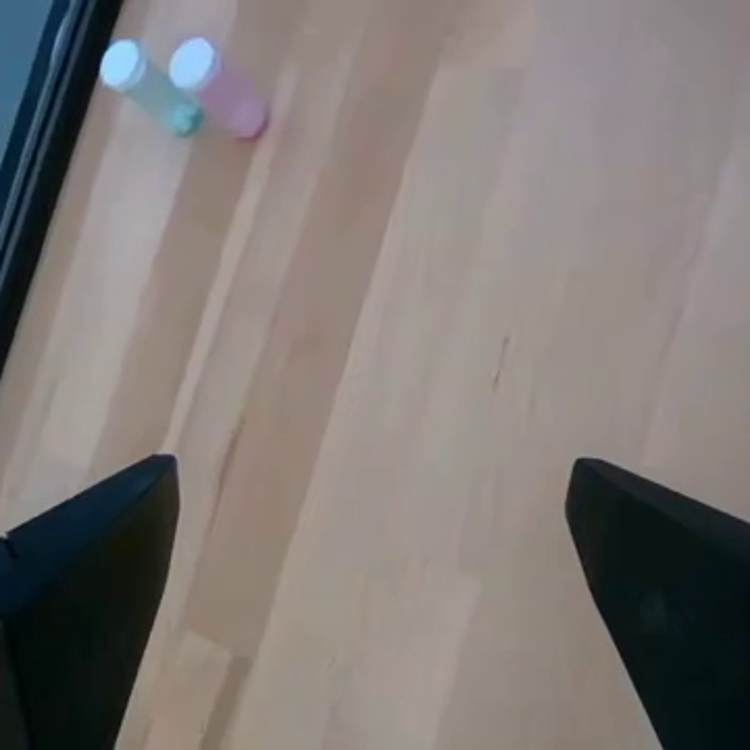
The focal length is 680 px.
1. Euclidean distance, fingertips → the pink-bodied bottle (centimeters)?
30.4
2. Approach-axis distance from fingertips to the white cap at 194,61, please. Answer in centimeters.
27.6
3. Is the white cap at 194,61 left or right of the robot hand?
left
